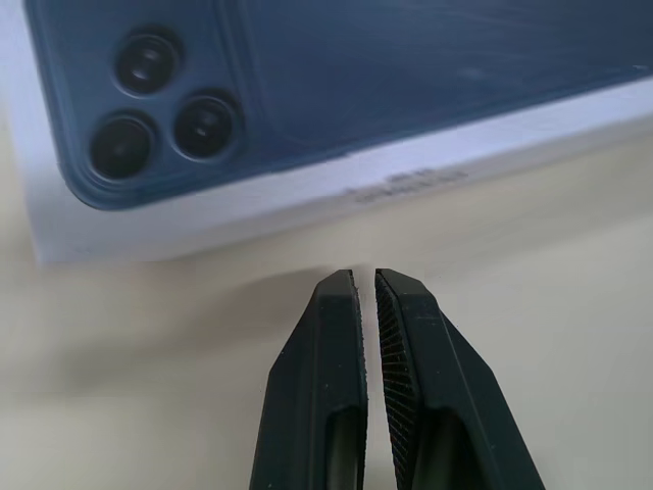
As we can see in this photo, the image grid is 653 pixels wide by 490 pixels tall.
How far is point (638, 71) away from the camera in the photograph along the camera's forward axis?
8.8cm

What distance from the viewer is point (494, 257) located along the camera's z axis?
11.0 cm

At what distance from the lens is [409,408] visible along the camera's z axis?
2.50 inches

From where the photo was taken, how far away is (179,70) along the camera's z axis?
0.09 m

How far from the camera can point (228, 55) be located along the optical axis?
0.285 ft

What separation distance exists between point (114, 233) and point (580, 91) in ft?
0.35

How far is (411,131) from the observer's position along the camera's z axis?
86mm

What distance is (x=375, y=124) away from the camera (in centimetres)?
8.5

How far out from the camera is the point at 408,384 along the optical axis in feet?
0.21

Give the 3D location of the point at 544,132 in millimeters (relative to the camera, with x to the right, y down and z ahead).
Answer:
(49, -26, 89)

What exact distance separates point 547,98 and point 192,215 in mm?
82

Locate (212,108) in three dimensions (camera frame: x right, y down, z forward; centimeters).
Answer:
(-2.4, -2.9, 8.5)

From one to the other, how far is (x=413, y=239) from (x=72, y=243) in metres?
0.08

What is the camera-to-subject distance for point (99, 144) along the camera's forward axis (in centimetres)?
8.5

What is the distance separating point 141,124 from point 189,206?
21 mm

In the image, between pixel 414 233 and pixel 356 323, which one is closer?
pixel 356 323

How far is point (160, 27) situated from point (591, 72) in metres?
0.10

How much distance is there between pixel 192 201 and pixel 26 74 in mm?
45

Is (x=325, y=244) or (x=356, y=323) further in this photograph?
(x=325, y=244)

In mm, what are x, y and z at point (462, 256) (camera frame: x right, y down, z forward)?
(37, 3, 110)
